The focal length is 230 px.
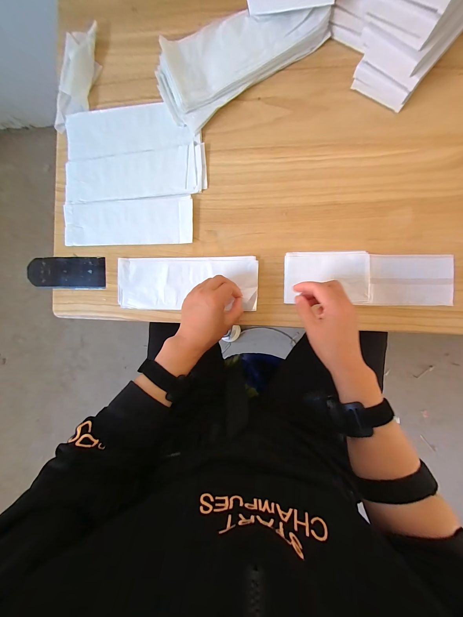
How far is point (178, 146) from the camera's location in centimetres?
41.1

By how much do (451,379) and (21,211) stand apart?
6.540 feet

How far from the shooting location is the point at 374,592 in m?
0.233

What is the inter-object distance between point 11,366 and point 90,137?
46.11 inches

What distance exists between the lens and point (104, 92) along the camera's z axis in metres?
0.439

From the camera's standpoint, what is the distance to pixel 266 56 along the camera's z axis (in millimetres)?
365

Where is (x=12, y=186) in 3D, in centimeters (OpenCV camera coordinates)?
(-103.8, -57.9, 108.3)

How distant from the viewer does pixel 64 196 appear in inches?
17.57

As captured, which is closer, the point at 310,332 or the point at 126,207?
the point at 310,332

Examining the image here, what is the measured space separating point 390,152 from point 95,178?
513mm

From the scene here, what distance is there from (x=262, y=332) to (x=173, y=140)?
67.8 cm

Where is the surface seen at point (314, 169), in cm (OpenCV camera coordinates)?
(13.8, -23.0, 37.9)

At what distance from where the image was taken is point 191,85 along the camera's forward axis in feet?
1.219

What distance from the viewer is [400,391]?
0.818 metres

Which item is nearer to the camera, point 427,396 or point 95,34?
point 95,34

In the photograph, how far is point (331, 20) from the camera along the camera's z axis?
0.348 meters

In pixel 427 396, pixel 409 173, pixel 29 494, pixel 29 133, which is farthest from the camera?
pixel 29 133

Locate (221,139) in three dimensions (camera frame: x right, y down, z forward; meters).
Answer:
(-0.017, -0.294, 0.398)

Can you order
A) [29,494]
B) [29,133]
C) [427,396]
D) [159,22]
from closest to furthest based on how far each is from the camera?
[29,494] < [159,22] < [427,396] < [29,133]

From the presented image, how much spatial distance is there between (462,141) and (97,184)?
60.9 centimetres

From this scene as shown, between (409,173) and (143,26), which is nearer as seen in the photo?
(409,173)

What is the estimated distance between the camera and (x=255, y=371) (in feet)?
1.552

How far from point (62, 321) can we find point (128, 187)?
86.8cm
